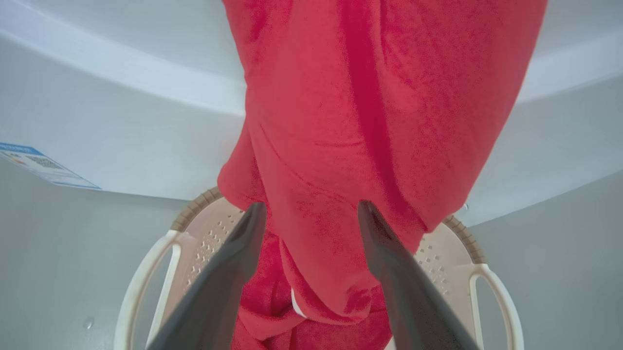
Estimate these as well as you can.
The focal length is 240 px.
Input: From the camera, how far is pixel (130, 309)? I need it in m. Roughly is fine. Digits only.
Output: 0.15
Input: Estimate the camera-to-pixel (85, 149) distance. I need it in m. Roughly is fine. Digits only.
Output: 0.21
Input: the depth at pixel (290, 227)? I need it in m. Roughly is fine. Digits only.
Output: 0.15
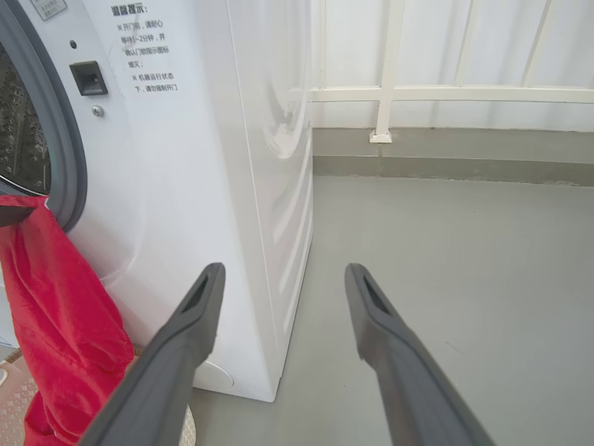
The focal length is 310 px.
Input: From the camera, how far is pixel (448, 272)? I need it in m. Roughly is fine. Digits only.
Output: 0.70
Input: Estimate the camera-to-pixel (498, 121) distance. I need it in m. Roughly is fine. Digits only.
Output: 1.18
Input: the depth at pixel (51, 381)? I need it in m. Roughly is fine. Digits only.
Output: 0.34
